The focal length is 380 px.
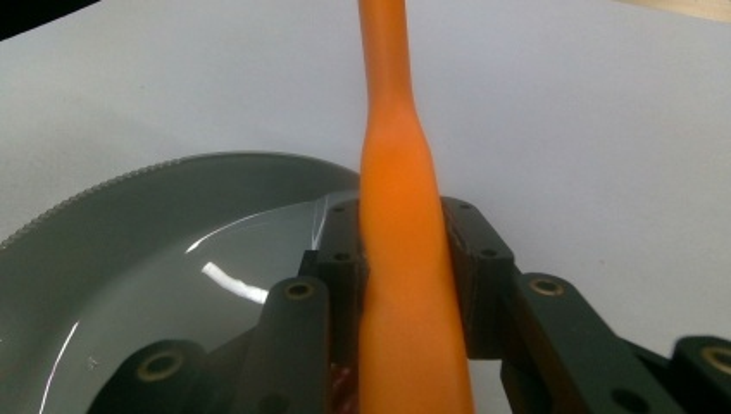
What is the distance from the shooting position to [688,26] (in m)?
0.277

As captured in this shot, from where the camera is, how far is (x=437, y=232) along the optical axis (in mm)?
91

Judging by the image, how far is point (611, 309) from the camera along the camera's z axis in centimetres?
14.8

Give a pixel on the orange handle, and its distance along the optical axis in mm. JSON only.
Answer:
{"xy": [400, 250], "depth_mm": 87}

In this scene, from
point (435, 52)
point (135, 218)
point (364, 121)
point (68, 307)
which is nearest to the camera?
point (68, 307)

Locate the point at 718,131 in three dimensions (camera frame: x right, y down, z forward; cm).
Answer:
(19.7, -4.1, 20.8)

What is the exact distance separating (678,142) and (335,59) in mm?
216

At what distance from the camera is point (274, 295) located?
0.069 m

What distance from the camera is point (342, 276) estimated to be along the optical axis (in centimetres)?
7.7

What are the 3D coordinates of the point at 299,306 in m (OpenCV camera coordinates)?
(-0.012, 0.018, 0.066)

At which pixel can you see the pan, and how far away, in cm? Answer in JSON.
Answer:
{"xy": [130, 259], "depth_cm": 16.2}

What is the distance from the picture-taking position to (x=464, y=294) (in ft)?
0.261

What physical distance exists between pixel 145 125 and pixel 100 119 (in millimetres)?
32

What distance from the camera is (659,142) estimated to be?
0.205m

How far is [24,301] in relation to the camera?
4.98 inches

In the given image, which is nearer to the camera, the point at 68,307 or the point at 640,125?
the point at 68,307

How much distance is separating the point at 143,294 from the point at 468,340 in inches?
5.39

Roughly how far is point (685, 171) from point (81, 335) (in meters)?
0.281

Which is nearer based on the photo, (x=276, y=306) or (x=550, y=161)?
(x=276, y=306)
